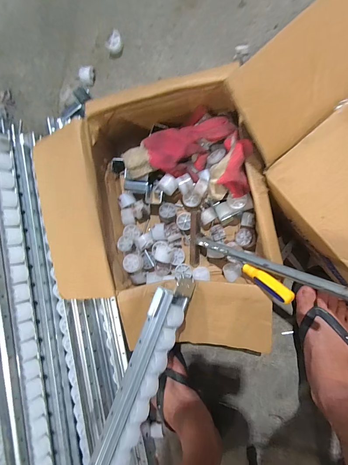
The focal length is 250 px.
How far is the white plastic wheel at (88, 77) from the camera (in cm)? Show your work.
Endpoints: (87, 65), (87, 87)
True size ≈ 4.9 cm
Size in the image = 87 - 65 = 22 px
Distance from the camera = focal length * true size / size in the image = 250 * 4.9 / 22 = 55.7 cm
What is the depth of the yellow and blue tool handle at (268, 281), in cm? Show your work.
Endpoints: (243, 264), (291, 302)
True size ≈ 9.4 cm
Size in the image = sqrt((291 - 243)^2 + (302 - 264)^2) = 61 px
Distance from the camera = focal length * true size / size in the image = 250 * 9.4 / 61 = 38.5 cm
